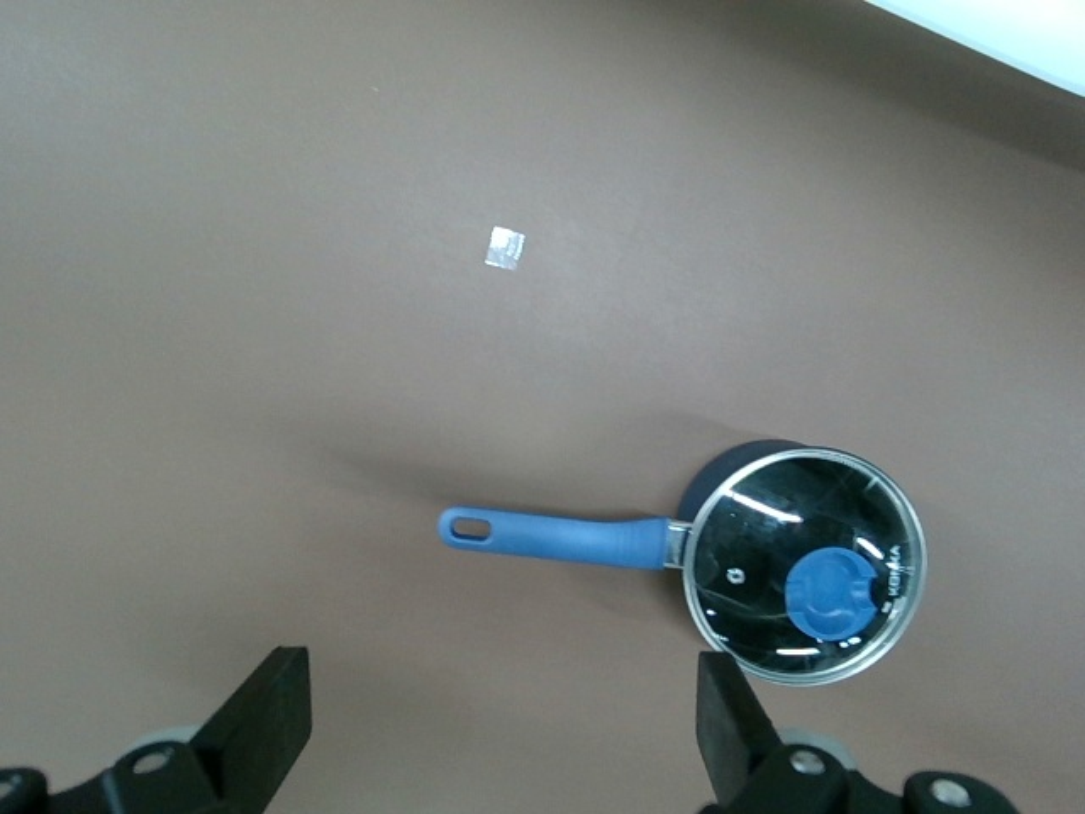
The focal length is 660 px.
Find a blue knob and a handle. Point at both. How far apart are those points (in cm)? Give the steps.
Blue knob: pixel (826, 592), depth ≈ 41.9 cm
Handle: pixel (628, 543), depth ≈ 45.3 cm
Offset in the image plane ≈ 12.6 cm
Depth offset = 45.3 - 41.9 = 3.4 cm
Distance = √(offset in the image plane² + depth offset²) = √(12.6² + 3.4²) = 13.1 cm
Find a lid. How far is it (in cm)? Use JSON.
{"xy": [804, 567], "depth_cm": 41.5}
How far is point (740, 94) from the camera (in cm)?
51.0
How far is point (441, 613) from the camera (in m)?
0.548
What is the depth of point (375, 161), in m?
0.515
